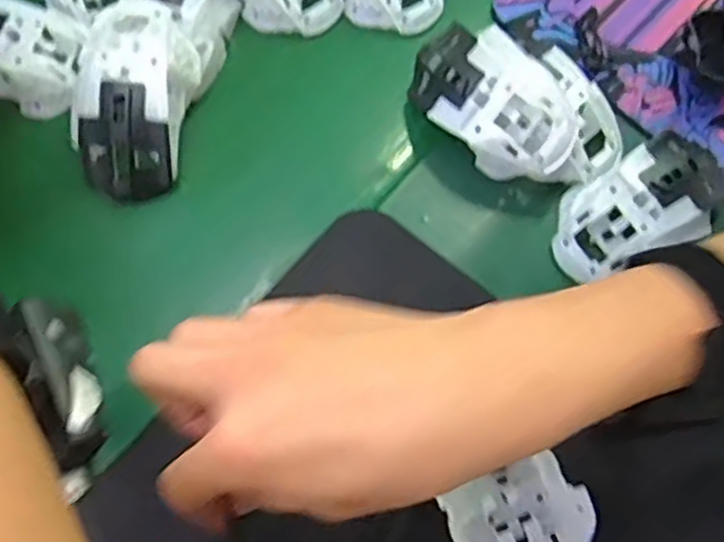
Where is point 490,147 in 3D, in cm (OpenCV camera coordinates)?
(7.4, -7.1, 42.5)

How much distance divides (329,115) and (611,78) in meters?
0.184

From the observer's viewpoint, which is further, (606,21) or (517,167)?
(606,21)

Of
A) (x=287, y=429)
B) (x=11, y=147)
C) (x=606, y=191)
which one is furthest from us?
(x=11, y=147)

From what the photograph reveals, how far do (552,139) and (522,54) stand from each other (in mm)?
52

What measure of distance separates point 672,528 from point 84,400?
1.046ft

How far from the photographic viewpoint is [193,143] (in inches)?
18.50

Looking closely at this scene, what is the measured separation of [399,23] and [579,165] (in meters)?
0.156

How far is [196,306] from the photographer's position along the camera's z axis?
1.447 feet

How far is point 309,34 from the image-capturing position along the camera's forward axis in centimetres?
50.4

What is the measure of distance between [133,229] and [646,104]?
333 millimetres

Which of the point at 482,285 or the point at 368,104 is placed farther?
the point at 368,104

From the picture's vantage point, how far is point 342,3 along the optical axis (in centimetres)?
50.8

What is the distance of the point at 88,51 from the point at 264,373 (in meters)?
0.281

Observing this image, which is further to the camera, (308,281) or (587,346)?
(308,281)

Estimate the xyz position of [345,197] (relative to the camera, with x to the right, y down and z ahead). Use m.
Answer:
(-0.009, -0.045, 0.453)

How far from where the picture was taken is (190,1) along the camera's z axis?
475 millimetres

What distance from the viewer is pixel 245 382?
0.264 m

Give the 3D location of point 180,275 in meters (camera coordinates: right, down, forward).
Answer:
(-0.108, 0.003, 0.449)

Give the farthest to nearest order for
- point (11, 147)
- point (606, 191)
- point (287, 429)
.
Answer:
point (11, 147) > point (606, 191) > point (287, 429)

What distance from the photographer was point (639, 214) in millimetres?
417

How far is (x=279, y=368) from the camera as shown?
0.264 meters

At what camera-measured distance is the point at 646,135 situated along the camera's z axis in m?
0.468
